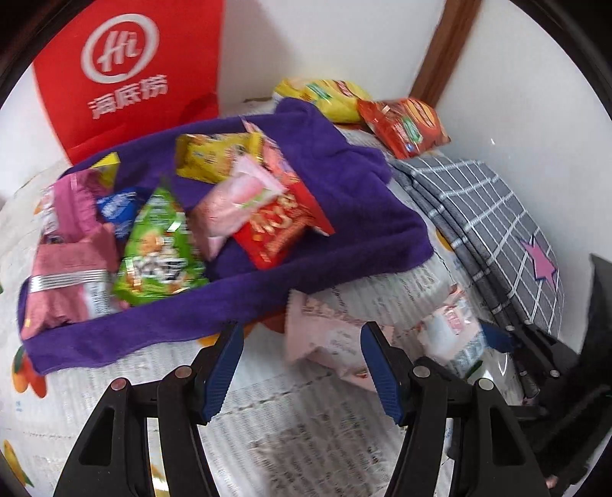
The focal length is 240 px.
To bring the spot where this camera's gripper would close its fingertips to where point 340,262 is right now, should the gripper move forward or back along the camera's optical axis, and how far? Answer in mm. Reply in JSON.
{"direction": "forward", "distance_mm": 20}

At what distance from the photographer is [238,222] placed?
166mm

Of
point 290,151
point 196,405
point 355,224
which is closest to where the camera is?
point 196,405

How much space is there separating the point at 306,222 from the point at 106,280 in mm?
152

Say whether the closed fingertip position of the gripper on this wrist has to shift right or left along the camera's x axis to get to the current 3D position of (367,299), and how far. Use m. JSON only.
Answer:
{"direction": "right", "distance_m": 0.051}

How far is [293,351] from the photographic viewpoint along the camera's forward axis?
13.0 centimetres

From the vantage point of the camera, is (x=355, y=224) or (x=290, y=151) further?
(x=290, y=151)

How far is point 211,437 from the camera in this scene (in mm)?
109

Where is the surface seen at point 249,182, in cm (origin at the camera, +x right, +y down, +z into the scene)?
(-3.8, -6.0, 15.8)

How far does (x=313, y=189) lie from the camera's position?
0.214 m

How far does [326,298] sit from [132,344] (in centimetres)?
14.0

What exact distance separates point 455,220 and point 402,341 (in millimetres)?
147

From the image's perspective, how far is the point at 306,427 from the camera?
12.3 centimetres

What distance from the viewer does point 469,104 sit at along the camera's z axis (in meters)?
0.337

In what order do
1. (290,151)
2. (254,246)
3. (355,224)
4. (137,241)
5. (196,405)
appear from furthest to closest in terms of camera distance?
1. (290,151)
2. (355,224)
3. (254,246)
4. (137,241)
5. (196,405)

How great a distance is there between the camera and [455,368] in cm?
13.3

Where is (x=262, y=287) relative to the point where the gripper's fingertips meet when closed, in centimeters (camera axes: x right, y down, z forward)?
(-2.3, -2.2, 0.4)

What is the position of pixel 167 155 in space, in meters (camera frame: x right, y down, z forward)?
(-0.151, -0.123, 0.210)

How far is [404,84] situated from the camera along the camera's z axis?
406 mm

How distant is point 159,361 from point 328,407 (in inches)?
4.57

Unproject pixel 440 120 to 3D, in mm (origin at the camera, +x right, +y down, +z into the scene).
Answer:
(349, -367, 429)

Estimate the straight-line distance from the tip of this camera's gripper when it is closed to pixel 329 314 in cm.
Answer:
2.6

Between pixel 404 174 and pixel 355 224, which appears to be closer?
pixel 355 224

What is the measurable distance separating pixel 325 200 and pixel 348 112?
204mm

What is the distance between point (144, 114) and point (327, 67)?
0.340 meters

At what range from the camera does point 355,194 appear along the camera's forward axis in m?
0.210

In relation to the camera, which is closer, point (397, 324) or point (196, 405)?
point (196, 405)
